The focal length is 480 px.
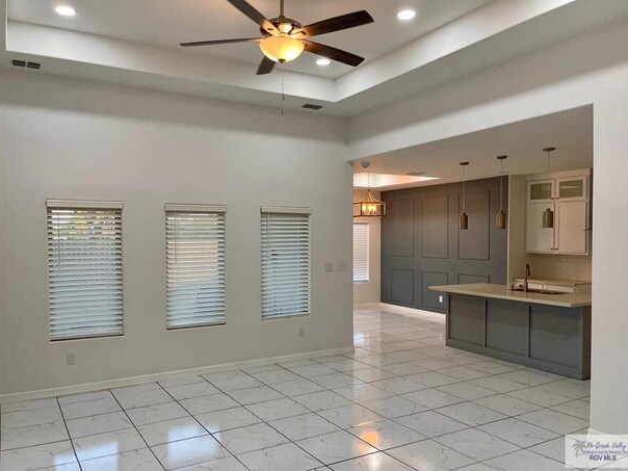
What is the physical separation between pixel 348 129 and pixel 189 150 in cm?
222

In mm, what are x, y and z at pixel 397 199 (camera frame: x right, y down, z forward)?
(1850, -805, 10719)

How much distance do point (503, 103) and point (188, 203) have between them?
3401 millimetres

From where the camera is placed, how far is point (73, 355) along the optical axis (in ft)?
15.9

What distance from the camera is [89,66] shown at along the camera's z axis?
4.52m

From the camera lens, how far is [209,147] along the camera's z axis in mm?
5591

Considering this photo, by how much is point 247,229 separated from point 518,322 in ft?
11.5

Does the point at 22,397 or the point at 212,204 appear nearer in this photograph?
the point at 22,397

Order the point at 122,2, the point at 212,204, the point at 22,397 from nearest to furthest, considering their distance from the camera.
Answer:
1. the point at 122,2
2. the point at 22,397
3. the point at 212,204

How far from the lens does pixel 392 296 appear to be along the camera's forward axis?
10867 millimetres

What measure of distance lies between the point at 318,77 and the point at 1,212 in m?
3.58

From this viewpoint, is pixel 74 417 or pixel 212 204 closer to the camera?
pixel 74 417

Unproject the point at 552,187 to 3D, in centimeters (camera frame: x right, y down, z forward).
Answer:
(381, -77, 777)

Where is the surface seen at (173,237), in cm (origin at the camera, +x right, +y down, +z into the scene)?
(-158, 2, 541)

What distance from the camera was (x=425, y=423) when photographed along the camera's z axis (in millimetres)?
4040

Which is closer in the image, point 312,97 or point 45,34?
point 45,34

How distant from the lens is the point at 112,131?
505cm

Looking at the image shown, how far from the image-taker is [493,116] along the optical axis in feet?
14.6

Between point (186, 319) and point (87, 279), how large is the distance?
1.15 meters

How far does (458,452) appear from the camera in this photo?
350cm

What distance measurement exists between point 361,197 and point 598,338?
7716 millimetres

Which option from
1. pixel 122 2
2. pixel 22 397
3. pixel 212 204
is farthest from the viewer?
pixel 212 204

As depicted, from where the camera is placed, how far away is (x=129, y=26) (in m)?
4.24
